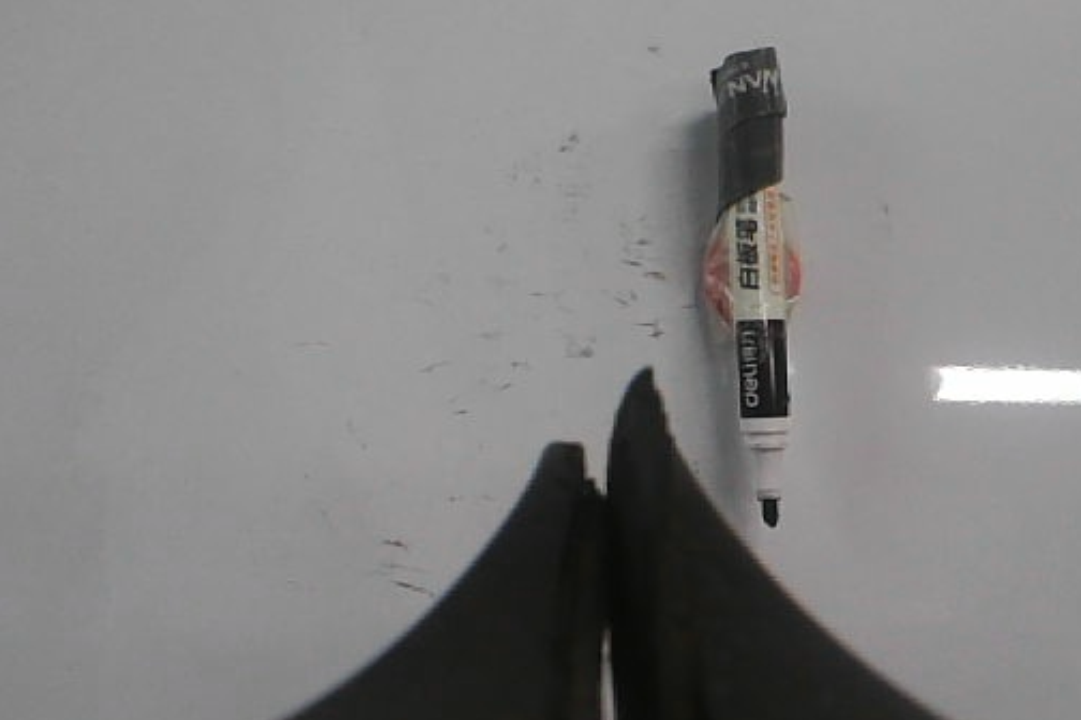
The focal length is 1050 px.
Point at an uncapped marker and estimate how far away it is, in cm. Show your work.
Location: (756, 292)
Opposite edges: (702, 288), (801, 288)
Apparent size = 801 - 702 = 99 px
Real size: about 2.9 cm
Distance from the camera = focal length * real size / apparent size = 1050 * 2.9 / 99 = 30.8 cm
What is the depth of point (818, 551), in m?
0.314
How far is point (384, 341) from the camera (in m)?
0.329
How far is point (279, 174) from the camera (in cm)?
34.0
